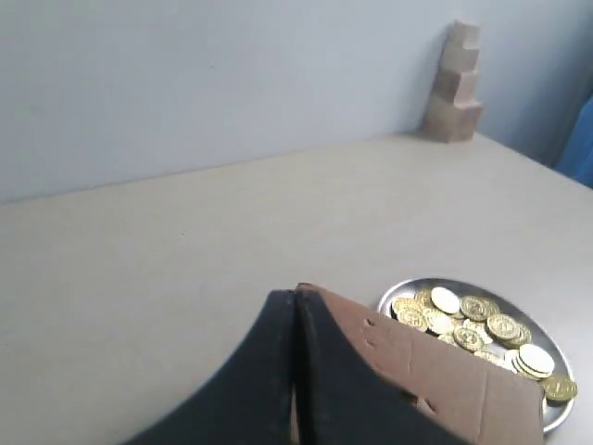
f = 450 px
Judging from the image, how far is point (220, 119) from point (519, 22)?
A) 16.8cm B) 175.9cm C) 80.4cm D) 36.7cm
C

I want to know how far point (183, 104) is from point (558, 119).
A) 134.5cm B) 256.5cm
A

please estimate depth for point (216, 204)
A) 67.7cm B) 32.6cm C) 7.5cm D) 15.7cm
A

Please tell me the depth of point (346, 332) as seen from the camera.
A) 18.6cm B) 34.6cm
B

